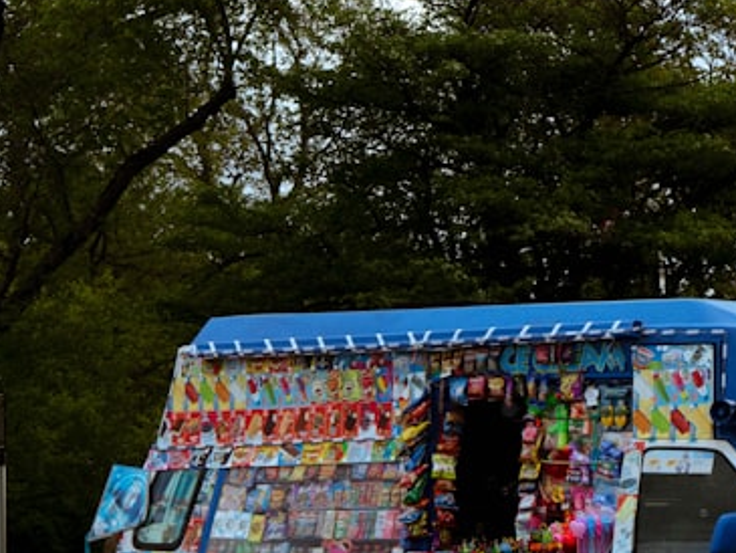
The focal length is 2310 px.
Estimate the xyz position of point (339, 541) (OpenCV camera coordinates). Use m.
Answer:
(-0.18, 1.70, 14.84)

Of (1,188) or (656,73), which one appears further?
(656,73)

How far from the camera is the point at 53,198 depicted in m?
29.4

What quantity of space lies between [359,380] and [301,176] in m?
20.2

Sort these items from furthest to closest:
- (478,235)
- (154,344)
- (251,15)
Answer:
(154,344) > (478,235) > (251,15)

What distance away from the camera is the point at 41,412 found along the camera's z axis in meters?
41.3

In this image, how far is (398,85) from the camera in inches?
1312

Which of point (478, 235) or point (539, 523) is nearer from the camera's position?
point (539, 523)

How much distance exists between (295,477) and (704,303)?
10.6 feet

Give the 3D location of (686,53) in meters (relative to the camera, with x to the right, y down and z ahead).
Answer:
(5.17, -3.62, 37.21)

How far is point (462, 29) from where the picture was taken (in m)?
34.2

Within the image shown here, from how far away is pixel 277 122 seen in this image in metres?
39.7

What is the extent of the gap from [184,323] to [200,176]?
920cm

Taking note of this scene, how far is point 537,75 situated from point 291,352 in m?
19.6

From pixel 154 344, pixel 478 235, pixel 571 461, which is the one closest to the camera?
pixel 571 461

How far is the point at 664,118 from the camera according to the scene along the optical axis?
34.8m

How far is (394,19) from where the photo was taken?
34192mm

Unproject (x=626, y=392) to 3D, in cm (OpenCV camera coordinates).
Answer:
(152, 69, 1355)

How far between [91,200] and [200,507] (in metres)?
16.4

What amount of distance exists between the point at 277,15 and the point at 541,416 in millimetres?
12789

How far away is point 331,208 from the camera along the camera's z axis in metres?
32.8

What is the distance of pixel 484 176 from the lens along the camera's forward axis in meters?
32.4
